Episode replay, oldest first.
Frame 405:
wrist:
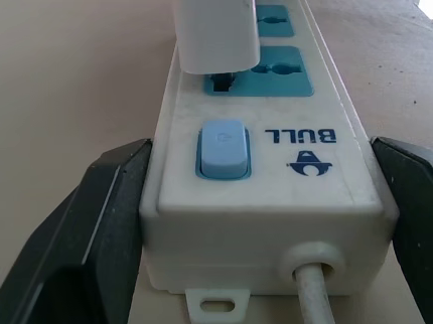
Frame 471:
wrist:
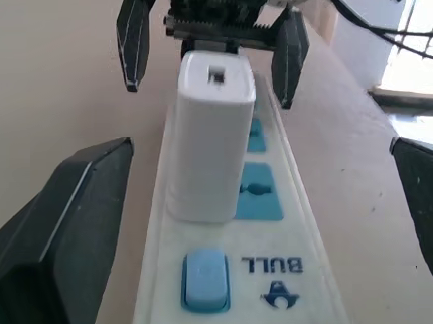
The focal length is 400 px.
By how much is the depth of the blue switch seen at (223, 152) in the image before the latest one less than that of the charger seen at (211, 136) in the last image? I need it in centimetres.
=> 2.3
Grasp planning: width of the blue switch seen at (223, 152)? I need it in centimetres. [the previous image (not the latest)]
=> 1.2
